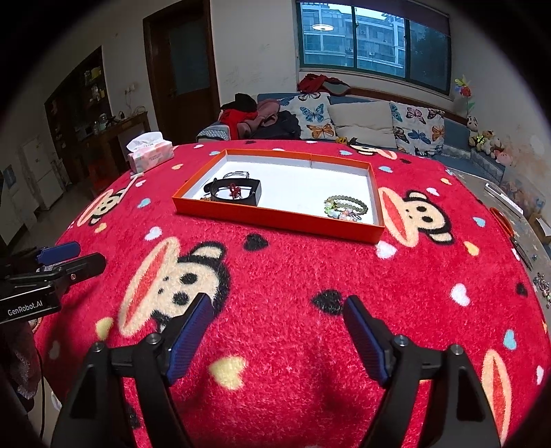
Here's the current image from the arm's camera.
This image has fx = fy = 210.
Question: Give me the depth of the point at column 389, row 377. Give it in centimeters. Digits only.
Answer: 5.1

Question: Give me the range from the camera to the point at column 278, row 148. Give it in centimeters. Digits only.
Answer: 49.6

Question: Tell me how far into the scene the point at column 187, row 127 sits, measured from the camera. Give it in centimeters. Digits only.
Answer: 220.3

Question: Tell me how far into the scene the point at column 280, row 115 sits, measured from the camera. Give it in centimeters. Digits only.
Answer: 147.1

